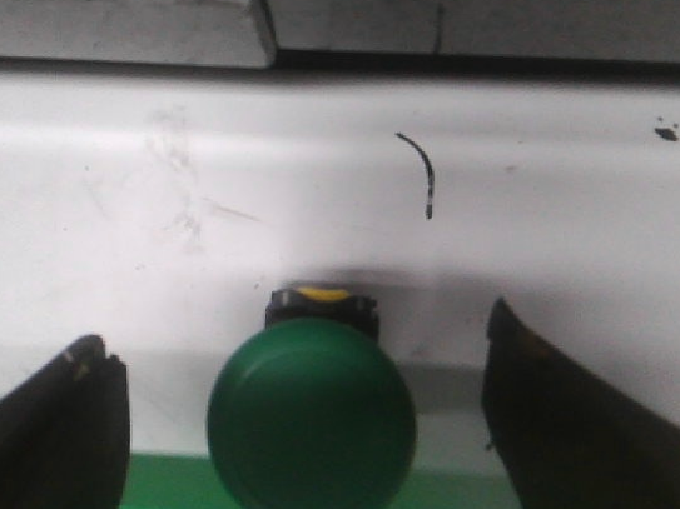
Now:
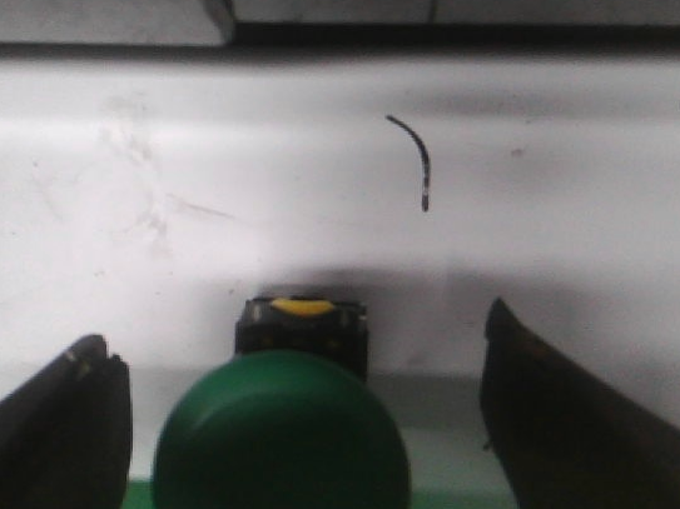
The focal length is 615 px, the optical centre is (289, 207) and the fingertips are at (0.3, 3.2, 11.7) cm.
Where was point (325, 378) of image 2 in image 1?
[347, 341]
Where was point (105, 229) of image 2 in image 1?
[146, 227]
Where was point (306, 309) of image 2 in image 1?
[327, 296]
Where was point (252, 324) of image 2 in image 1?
[281, 307]
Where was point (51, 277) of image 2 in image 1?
[97, 269]
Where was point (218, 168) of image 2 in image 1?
[248, 176]
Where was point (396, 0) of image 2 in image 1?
[410, 34]
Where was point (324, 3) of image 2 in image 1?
[351, 35]
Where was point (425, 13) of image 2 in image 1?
[431, 45]
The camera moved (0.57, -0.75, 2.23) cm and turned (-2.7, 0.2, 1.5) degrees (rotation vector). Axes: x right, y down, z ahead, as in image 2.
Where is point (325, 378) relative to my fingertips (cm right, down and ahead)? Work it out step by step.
Same point in image 1: (347, 341)
Lens distortion: small
Corrected for the turn = (347, 341) rotated by (2.7, -0.2, -1.5) degrees = (347, 309)
Shift in y = 309 − 378 = -69 px
Pixels from centre = 309 − 207 = 102 px
Depth = (focal length × move down − pixels from centre × move ahead) ÷ shift = (615 × (-0.75) − 102 × 2.23) ÷ (-69) = (-461.25 − 227.46) ÷ (-69) = -688.71 ÷ (-69) = 10.0 cm
Right of the camera = (x − centre x) × depth ÷ focal length = (325 − 289) × 10.0 ÷ 615 = 0.6 cm
Down from the camera = (y − centre y) × depth ÷ focal length = (378 − 207) × 10.0 ÷ 615 = 2.8 cm
Offset = (right, down, depth) − fingertips = (0.6, 2.8, 10.0) − (0.3, 3.2, 11.7) = (0.3, -0.4, -1.7) cm
Would the fingertips close on that exact spot? yes
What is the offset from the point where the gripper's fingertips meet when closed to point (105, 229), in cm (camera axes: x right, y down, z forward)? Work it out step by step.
Same point in image 1: (146, 227)
Lens distortion: small
Corrected for the turn = (146, 227) rotated by (2.7, -0.2, -1.5) degrees = (144, 202)
Shift in x = 144 − 105 = 39 px
Pixels from centre = 144 − 289 = -145 px
Depth = (focal length × move right − pixels from centre × move ahead) ÷ shift = (615 × 0.57 − (-145) × 2.23) ÷ 39 = (350.55 − (-323.35)) ÷ 39 = 673.9 ÷ 39 = 17.3 cm
Right of the camera = (x − centre x) × depth ÷ focal length = (105 − 289) × 17.3 ÷ 615 = -5.2 cm
Down from the camera = (y − centre y) × depth ÷ focal length = (229 − 207) × 17.3 ÷ 615 = 0.6 cm
Offset = (right, down, depth) − fingertips = (-5.2, 0.6, 17.3) − (0.3, 3.2, 11.7) = (-5.5, -2.6, 5.6) cm
Would the fingertips close on that exact spot? no
